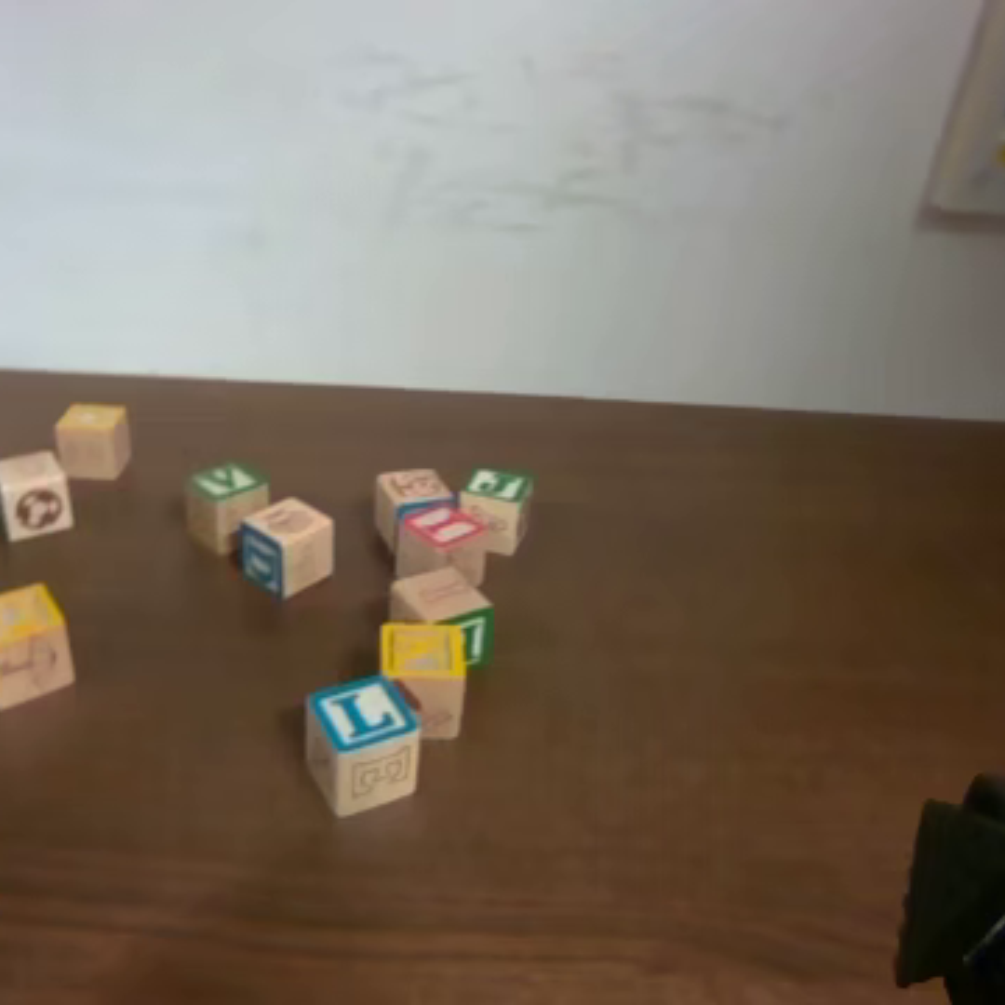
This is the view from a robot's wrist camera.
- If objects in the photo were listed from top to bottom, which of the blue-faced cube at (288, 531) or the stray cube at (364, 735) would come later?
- The stray cube.
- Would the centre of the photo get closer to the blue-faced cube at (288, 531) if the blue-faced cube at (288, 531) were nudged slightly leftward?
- No.
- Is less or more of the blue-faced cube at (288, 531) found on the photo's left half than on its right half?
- More.
